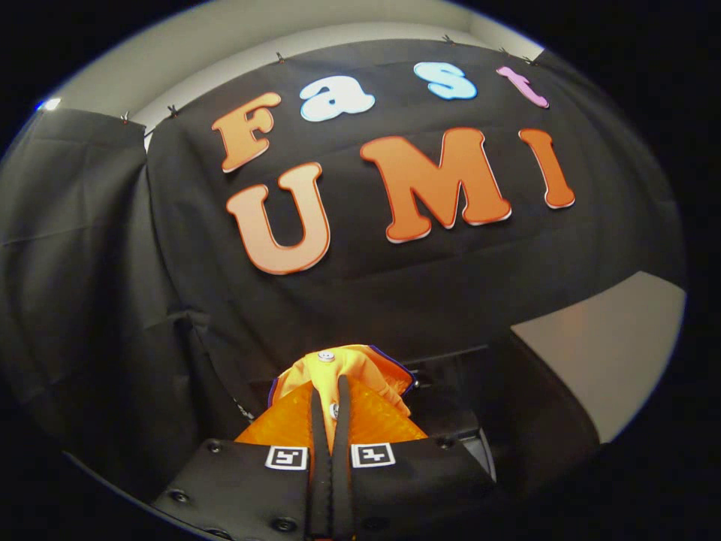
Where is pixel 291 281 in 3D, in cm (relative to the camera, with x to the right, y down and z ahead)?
(-20.5, 3.7, 71.6)

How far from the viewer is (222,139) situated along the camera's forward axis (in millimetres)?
666

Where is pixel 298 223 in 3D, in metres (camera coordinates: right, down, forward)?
(-0.173, -0.155, 0.673)

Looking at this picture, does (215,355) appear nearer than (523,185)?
No

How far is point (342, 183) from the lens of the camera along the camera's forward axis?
24.92 inches

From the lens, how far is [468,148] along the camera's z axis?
1.867 feet

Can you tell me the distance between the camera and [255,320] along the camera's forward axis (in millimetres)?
769

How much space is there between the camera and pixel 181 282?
2.243ft

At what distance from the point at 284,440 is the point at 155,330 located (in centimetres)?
80.0

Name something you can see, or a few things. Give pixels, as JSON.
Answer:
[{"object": "orange garment", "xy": [345, 376]}, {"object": "pale panel", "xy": [609, 353]}]

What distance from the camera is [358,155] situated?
616 millimetres

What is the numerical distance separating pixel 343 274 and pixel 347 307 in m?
0.111

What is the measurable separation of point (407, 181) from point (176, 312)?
852 millimetres

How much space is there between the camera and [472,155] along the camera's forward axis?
57.1 centimetres

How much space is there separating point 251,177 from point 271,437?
79.1 cm

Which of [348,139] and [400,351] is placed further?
[400,351]

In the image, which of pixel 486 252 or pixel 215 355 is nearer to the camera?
pixel 486 252

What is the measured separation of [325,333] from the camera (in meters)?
0.728
